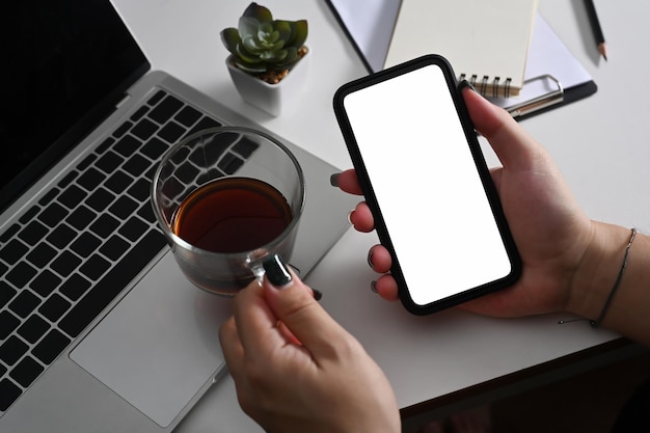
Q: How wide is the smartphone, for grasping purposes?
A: 74mm
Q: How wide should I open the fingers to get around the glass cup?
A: 91mm
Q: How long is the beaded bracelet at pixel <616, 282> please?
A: 63mm
